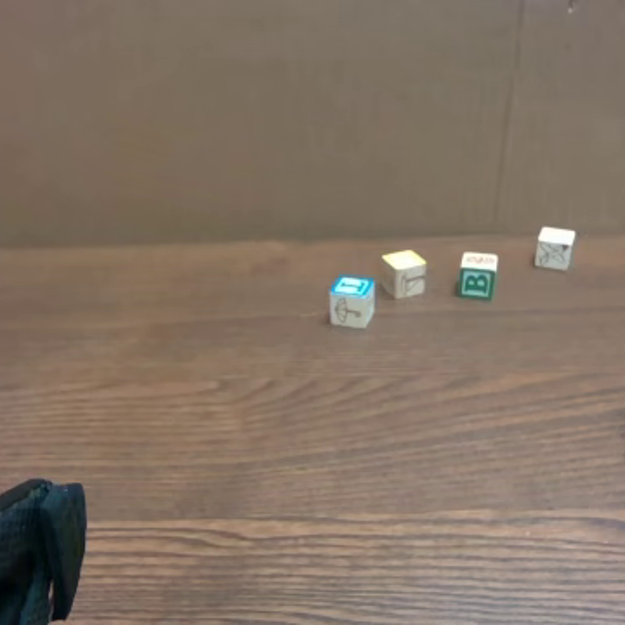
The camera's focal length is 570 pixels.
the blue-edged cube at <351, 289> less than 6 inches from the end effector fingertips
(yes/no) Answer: no
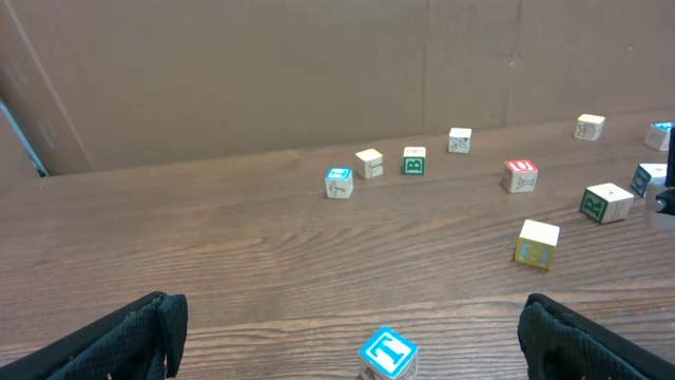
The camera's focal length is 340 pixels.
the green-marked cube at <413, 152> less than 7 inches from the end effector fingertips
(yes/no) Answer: no
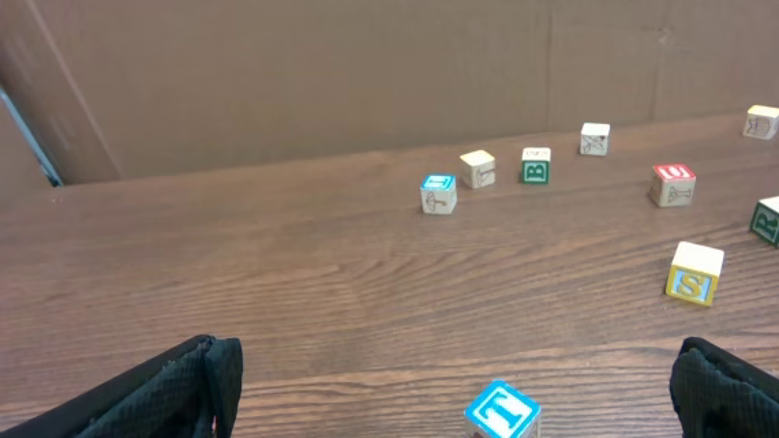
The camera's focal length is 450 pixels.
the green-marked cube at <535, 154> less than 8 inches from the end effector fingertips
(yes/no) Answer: no
